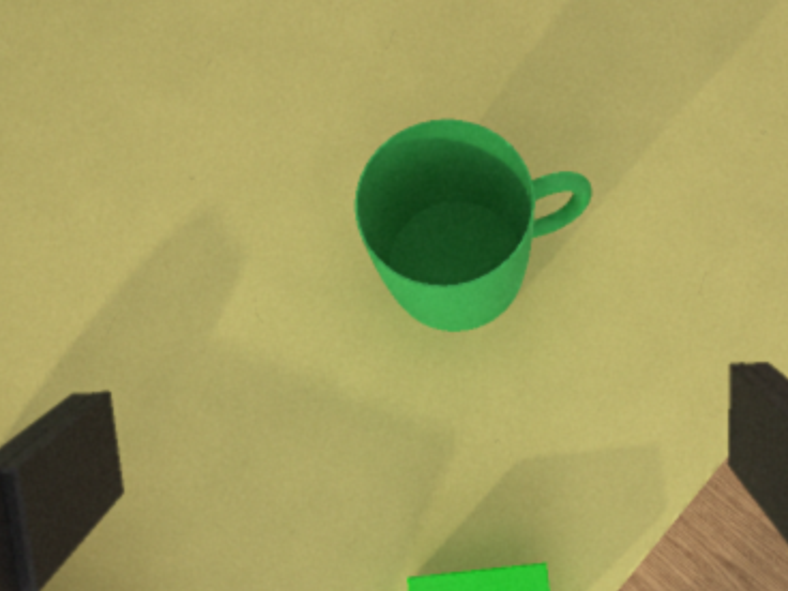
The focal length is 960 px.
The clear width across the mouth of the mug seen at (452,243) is 8.3 cm.
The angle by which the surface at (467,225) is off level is 0 deg.
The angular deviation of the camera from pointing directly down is 18 deg.
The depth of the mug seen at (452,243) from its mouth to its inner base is 9.3 cm.
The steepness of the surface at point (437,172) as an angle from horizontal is 88 deg.
